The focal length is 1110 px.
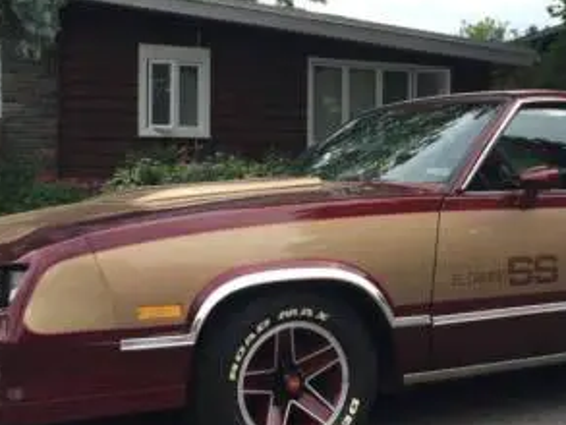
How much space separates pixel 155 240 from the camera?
433 cm

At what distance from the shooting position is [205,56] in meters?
15.7

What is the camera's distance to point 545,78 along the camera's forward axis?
22.9 metres

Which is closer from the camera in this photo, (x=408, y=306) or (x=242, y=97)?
(x=408, y=306)

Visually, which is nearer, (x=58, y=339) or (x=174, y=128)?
(x=58, y=339)

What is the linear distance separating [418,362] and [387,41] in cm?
1196

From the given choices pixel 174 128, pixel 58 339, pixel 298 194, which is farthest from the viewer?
pixel 174 128

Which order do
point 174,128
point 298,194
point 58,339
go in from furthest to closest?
1. point 174,128
2. point 298,194
3. point 58,339

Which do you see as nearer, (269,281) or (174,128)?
(269,281)

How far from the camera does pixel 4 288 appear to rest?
4.29 m

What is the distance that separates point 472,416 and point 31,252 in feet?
7.95

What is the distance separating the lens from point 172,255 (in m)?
4.32

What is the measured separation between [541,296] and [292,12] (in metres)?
10.8

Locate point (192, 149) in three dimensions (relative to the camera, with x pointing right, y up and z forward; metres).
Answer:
(-1.26, 0.88, 15.68)

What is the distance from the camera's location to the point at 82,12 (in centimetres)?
1477

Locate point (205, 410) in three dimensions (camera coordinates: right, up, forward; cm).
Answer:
(-30, -77, 437)

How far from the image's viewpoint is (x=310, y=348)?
4.59 metres

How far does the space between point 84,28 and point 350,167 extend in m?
9.89

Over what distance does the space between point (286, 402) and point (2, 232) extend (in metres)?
1.34

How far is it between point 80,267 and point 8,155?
1036 centimetres

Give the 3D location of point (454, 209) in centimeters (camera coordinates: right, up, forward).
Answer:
(77, 1, 490)

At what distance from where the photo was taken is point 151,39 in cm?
1522

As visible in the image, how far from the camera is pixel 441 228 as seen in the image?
15.9 feet
